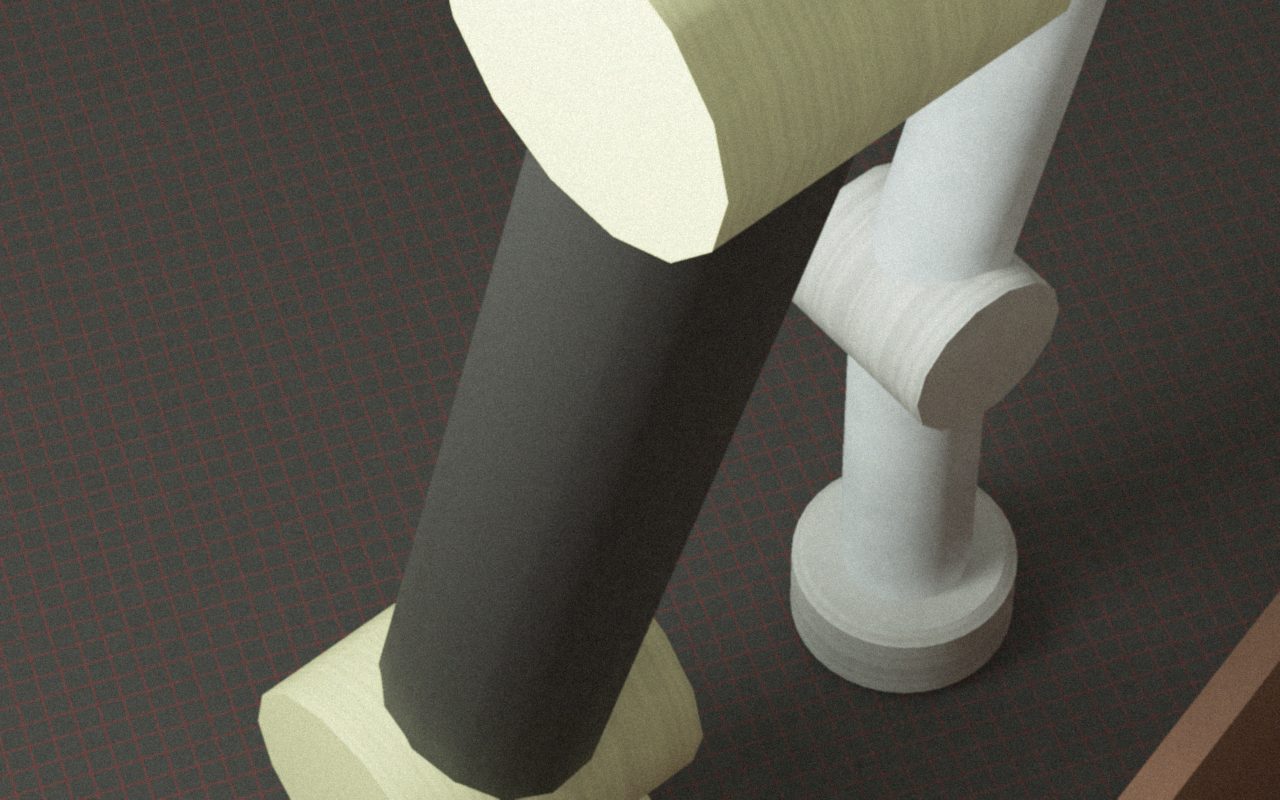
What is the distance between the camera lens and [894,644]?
1399 mm

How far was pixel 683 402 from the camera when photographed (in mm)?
987

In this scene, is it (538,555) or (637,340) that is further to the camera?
(538,555)

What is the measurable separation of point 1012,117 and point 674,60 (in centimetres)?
43.4

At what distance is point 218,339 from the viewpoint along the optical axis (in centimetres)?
151.7

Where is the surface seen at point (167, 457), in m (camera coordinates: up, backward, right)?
(-0.020, -1.486, -0.164)

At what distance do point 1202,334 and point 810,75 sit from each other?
708 mm

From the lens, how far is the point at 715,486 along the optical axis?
1.476 m

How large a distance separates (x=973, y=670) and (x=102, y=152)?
1.264ft

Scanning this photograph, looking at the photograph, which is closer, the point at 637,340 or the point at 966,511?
the point at 637,340

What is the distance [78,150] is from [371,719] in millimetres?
412

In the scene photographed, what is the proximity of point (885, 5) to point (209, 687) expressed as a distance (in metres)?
0.651

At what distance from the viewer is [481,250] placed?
1539 mm

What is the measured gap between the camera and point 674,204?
2.781 feet

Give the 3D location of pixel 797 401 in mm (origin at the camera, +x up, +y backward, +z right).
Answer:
(-1, -1498, 55)

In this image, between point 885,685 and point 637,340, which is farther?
point 885,685

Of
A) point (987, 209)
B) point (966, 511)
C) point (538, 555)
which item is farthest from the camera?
point (966, 511)

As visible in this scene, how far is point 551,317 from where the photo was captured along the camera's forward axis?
0.966 meters

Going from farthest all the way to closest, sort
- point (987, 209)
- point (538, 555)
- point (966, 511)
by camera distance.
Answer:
point (966, 511) > point (987, 209) > point (538, 555)

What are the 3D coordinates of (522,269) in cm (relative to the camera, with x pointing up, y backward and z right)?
(3.0, -96.9, -2.7)

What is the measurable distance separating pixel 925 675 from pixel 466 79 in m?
0.316

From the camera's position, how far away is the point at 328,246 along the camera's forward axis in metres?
1.541

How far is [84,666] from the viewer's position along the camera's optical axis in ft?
4.708
